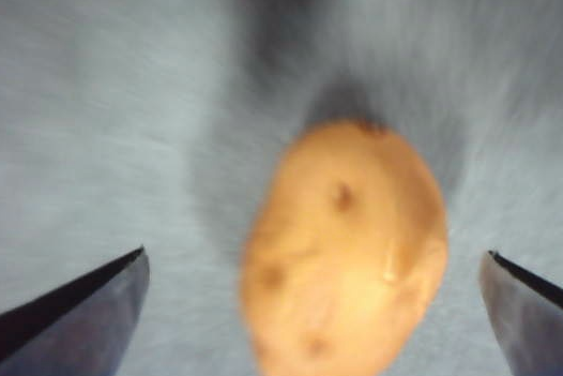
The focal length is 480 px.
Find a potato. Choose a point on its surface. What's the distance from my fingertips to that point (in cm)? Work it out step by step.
Where the fingertips would meet: at (322, 261), depth ≈ 13.4 cm
Potato: at (343, 254), depth ≈ 14.7 cm
Forward = object depth − fingertip depth = 14.7 − 13.4 = 1.3 cm
Right of the fingertips ≈ 0.6 cm
Down from the fingertips ≈ 0.1 cm
Distance = √(forward² + right² + down²) = √(1.3² + 0.6² + 0.1²) = 1.4 cm
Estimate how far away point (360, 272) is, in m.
0.146
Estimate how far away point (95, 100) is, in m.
0.190
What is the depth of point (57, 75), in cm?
18.8
